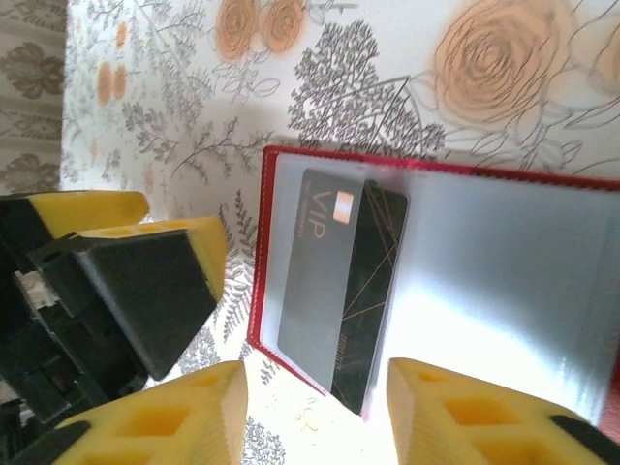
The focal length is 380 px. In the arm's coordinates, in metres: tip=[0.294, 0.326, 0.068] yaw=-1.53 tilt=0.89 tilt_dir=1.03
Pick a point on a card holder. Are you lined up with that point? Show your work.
Card holder: at (466, 271)
Spot straight below the gripper: (429, 332)
Error right in the picture ≈ 0.013 m
Error up in the picture ≈ 0.022 m
Picture right, in the arm's axes = (cos(yaw), sin(yaw)) = (cos(-1.53), sin(-1.53)) = (0.041, -0.999)
Picture up, in the arm's axes = (-sin(yaw), cos(yaw)) = (0.999, 0.041)
Move = error right × picture right + error up × picture up = 0.013 × (0.041, -0.999) + 0.022 × (0.999, 0.041) = (0.023, -0.012) m
Goal = tip + move = (0.294, 0.326) + (0.023, -0.012) = (0.317, 0.314) m
Length of the move = √(0.023² + (-0.012)²) = 0.026 m
Lined up (within 0.02 m)? 0.026 ≥ 0.02, so no
